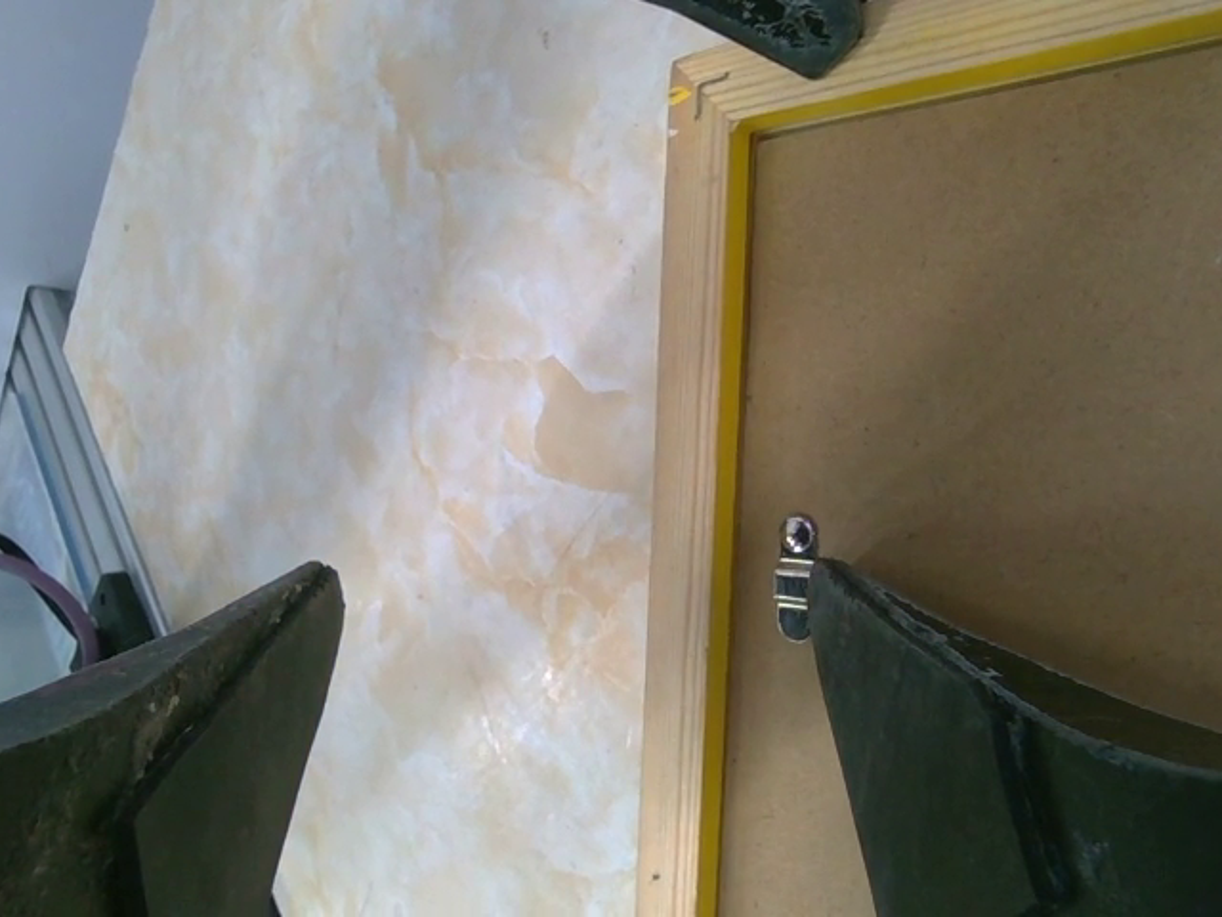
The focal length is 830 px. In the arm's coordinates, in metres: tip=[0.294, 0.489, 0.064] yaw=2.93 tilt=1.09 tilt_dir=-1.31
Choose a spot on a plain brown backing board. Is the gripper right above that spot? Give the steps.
Plain brown backing board: at (1075, 390)
Spot straight below the gripper: (678, 567)
Offset right in the picture ≈ 0.074 m
Offset up in the picture ≈ 0.032 m
Picture right, in the arm's axes = (cos(yaw), sin(yaw)) = (cos(2.93), sin(2.93)) = (-0.978, 0.210)
Picture up, in the arm's axes = (-sin(yaw), cos(yaw)) = (-0.210, -0.978)
Move = offset right · picture right + offset up · picture up = 0.074 · (-0.978, 0.210) + 0.032 · (-0.210, -0.978) = (-0.079, -0.016) m
New position = tip + move = (0.294, 0.489) + (-0.079, -0.016) = (0.215, 0.473) m
Distance to move = √((-0.079)² + (-0.016)²) = 0.081 m
Lined up (within 0.02 m)? 0.081 ≥ 0.02, so no
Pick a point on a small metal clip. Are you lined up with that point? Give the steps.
Small metal clip: at (800, 535)
Spot straight below the gripper: (678, 567)
Offset right in the picture ≈ 0.028 m
Offset up in the picture ≈ 0.008 m
Picture right, in the arm's axes = (cos(yaw), sin(yaw)) = (cos(2.93), sin(2.93)) = (-0.978, 0.210)
Picture up, in the arm's axes = (-sin(yaw), cos(yaw)) = (-0.210, -0.978)
Move = offset right · picture right + offset up · picture up = 0.028 · (-0.978, 0.210) + 0.008 · (-0.210, -0.978) = (-0.029, -0.002) m
New position = tip + move = (0.294, 0.489) + (-0.029, -0.002) = (0.265, 0.487) m
Distance to move = √((-0.029)² + (-0.002)²) = 0.029 m
Lined up (within 0.02 m)? 0.029 ≥ 0.02, so no
